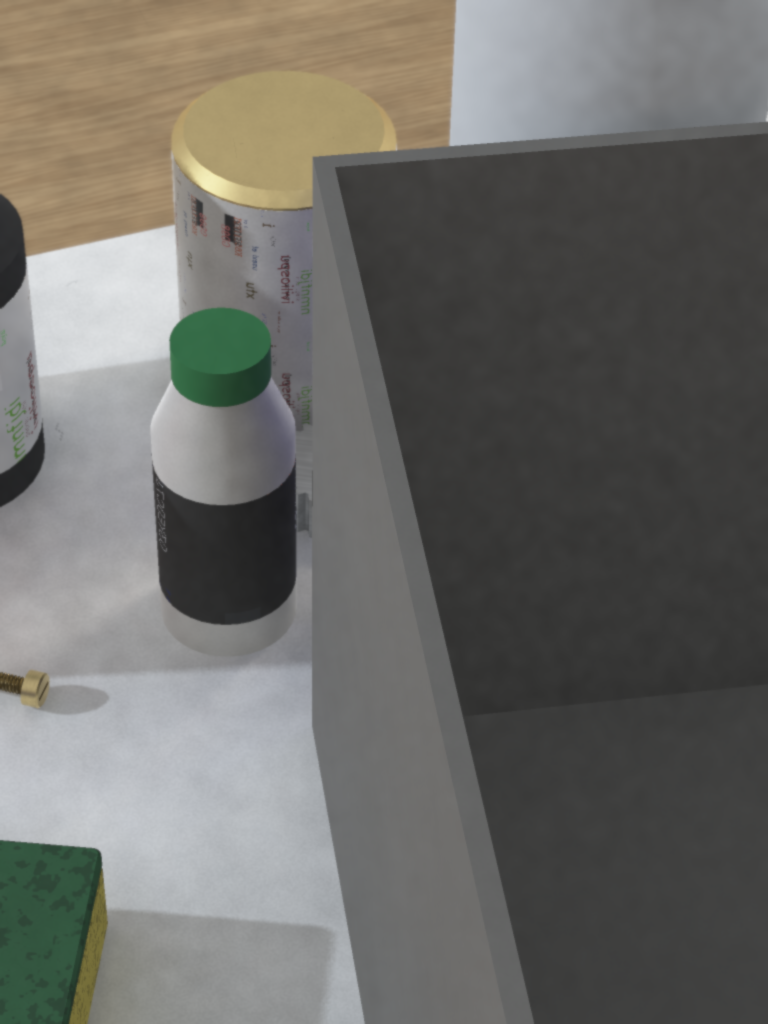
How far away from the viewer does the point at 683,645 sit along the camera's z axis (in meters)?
0.790

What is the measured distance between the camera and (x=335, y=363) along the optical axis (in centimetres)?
63.5

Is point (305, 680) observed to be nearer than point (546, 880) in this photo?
No

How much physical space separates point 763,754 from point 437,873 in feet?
0.905

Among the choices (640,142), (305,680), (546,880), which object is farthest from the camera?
(305,680)

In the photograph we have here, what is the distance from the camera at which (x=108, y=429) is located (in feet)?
2.927

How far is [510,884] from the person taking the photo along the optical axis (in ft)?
2.466

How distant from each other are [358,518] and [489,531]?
12.9 centimetres

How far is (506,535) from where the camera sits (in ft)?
2.439

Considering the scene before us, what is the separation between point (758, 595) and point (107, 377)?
0.261m

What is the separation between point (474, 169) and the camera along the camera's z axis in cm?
64.7

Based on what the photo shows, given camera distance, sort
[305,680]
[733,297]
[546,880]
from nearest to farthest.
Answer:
1. [733,297]
2. [546,880]
3. [305,680]

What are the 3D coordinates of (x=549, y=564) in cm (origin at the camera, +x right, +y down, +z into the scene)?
(4.9, 1.6, 75.5)

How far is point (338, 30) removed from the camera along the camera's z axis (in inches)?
84.53

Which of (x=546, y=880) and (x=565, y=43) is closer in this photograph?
(x=565, y=43)

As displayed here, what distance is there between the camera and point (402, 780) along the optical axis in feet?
1.901

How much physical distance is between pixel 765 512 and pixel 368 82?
1392 mm

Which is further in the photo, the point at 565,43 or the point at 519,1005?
the point at 565,43

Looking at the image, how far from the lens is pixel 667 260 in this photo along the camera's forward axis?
679mm

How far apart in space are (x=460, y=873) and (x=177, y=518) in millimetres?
298

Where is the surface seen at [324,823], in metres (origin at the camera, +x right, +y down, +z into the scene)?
(-0.018, 0.094, 0.770)

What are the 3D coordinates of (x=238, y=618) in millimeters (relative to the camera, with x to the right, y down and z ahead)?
(-46, 34, 805)

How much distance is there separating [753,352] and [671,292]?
1.40 inches
